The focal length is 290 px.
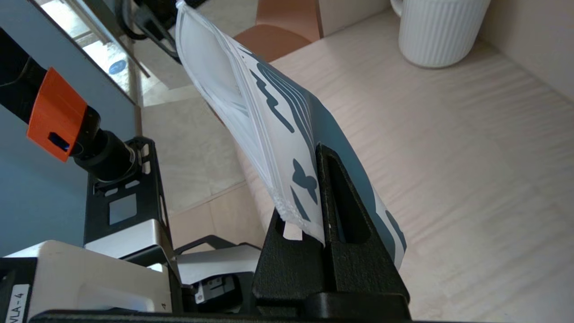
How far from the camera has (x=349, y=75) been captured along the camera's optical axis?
1.318 ft

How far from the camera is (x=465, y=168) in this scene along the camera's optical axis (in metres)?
0.30

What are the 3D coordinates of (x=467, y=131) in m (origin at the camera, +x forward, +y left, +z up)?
(0.320, -0.199, 0.033)

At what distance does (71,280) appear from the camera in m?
0.30

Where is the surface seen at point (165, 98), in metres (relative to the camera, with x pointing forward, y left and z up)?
(1.721, 0.736, 0.372)

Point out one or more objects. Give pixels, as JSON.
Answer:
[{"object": "bag", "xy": [269, 116]}]

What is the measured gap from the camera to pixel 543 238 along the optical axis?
0.25m

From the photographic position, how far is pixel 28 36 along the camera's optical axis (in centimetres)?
107.2

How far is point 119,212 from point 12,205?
60.1cm

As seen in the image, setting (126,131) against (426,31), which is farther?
(126,131)

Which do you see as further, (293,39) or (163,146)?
(163,146)

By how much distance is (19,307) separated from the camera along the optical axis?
0.791 feet

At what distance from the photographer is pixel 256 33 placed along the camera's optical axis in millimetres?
1060

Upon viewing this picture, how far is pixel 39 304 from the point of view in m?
0.25

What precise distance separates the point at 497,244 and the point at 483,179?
6.7 cm

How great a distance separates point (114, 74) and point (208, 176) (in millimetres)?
1007

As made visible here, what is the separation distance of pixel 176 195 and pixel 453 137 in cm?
124.0

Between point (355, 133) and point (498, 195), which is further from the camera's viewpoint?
point (355, 133)
